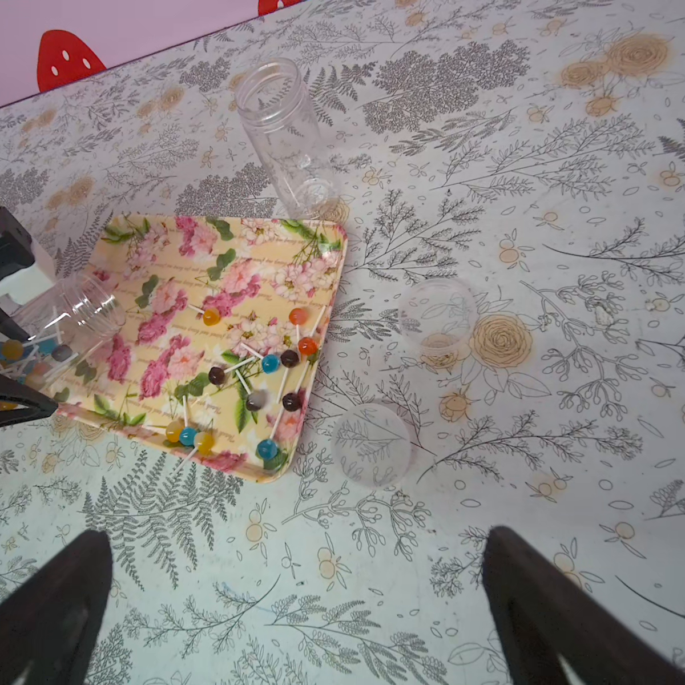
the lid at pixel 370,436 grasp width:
0.05 m.
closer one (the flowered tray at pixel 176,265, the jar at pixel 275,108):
The jar.
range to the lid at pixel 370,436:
0.28 m.
